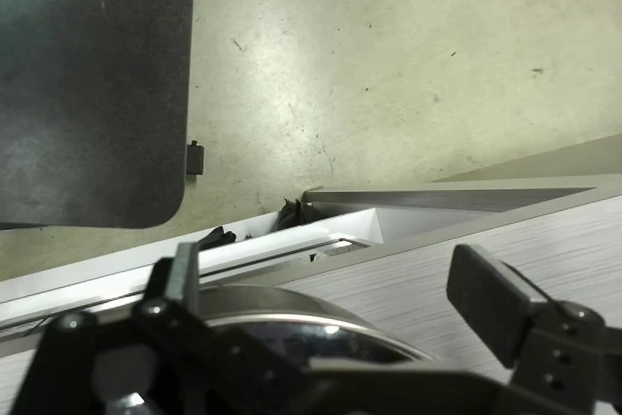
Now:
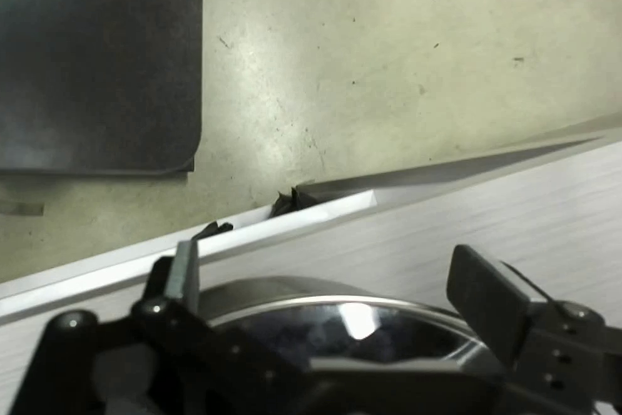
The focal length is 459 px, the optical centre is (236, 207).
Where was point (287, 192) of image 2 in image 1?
[294, 199]
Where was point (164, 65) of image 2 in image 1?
[153, 126]
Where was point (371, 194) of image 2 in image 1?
[373, 213]
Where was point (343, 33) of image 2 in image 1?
[358, 39]
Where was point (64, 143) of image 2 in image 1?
[55, 199]
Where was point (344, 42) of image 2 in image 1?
[359, 48]
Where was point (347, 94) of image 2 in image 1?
[360, 101]
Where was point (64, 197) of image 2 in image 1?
hidden
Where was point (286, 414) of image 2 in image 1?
on the gripper
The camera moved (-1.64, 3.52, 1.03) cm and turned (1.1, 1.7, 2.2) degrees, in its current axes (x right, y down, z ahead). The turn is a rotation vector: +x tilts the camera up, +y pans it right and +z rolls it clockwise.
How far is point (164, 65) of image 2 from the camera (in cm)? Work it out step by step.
Match in image 1: (153, 126)
Lens distortion: small
Without the rotation = (153, 126) rotated by (-1.1, -1.7, -2.2) degrees = (136, 138)
Parallax in y = 138 - 65 = 73 px
Pixels from centre = 138 - 207 = -69 px
Depth = (focal length * move down - pixels from centre * move ahead) / parallax = (459 * 3.52 - (-69) * 1.03) / 73 = (1615.68 - (-71.07)) / 73 = 1686.75 / 73 = 23.1 cm
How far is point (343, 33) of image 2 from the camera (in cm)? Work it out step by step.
Match in image 1: (358, 39)
Lens distortion: small
Without the rotation = (358, 39) rotated by (-1.1, -1.7, -2.2) degrees = (336, 46)
Parallax in y = 46 - 33 = 13 px
Pixels from centre = 46 - 207 = -161 px
Depth = (focal length * move down - pixels from centre * move ahead) / parallax = (459 * 3.52 - (-161) * 1.03) / 13 = (1615.68 - (-165.83)) / 13 = 1781.51 / 13 = 137.0 cm
